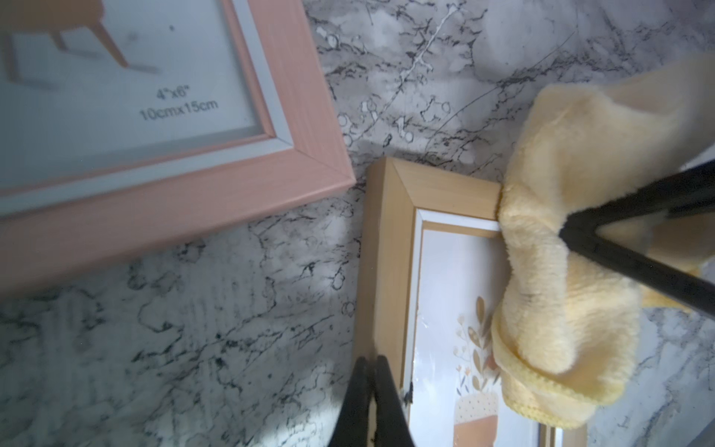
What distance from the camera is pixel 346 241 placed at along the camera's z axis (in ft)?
0.323

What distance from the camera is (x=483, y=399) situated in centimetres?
12.5

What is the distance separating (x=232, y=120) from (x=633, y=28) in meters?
0.243

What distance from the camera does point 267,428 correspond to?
0.091m

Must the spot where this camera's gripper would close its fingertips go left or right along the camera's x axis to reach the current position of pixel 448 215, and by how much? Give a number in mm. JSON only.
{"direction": "right", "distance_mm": 34}

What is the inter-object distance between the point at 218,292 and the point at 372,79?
9.4 cm

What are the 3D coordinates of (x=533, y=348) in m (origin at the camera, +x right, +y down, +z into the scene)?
(0.074, 0.050, 0.110)

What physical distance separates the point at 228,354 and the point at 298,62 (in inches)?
3.71

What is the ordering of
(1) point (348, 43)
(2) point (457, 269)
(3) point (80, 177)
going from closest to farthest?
(3) point (80, 177) → (1) point (348, 43) → (2) point (457, 269)

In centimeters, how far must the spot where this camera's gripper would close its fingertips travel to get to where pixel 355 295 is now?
2.6

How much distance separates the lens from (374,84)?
100 millimetres

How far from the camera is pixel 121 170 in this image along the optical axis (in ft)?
0.211

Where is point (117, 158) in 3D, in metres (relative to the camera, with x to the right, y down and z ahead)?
(-0.065, -0.017, 0.066)

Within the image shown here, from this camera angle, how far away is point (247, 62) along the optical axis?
0.075 metres

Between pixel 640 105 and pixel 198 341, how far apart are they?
173 mm

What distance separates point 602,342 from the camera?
0.109m

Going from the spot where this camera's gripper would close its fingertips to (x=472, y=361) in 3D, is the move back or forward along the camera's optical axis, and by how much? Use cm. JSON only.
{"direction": "forward", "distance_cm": 2.6}

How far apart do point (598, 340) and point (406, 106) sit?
12.7 cm

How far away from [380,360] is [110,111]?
10.6 centimetres

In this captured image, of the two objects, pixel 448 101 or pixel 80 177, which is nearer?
pixel 80 177

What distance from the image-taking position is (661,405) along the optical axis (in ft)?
0.633

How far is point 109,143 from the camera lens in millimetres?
65

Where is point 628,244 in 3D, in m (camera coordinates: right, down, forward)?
(0.105, 0.007, 0.100)

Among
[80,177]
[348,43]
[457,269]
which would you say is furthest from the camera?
[457,269]

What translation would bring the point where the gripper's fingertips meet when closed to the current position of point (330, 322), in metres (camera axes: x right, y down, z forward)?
(-0.013, -0.016, 0.003)

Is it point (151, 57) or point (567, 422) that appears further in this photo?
point (567, 422)
